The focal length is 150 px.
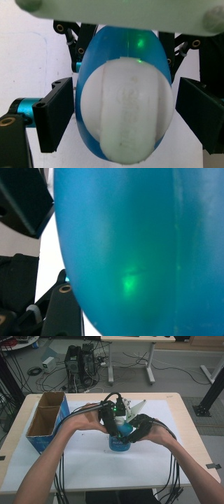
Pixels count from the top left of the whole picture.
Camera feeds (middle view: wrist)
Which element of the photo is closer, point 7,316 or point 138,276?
point 138,276

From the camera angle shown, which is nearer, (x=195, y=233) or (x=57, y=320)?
(x=195, y=233)

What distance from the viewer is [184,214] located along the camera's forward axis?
0.041 m

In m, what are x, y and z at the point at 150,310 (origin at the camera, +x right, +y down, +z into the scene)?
(0.013, 0.019, 0.049)

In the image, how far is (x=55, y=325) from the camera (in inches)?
2.45

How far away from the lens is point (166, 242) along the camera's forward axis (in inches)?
1.71

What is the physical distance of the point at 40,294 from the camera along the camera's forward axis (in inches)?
9.59

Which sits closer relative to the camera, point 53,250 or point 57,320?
point 57,320

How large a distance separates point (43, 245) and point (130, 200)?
0.272 meters

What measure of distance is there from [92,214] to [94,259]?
0.014m

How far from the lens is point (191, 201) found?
0.041 m

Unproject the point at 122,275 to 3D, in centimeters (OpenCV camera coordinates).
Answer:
(0.4, 0.7, 4.8)

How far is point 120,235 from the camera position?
0.149 ft

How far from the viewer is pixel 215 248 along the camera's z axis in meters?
0.044

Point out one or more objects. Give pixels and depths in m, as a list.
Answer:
- blue wall [159,248]: 0.044 m

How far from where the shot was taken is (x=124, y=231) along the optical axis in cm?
4.5
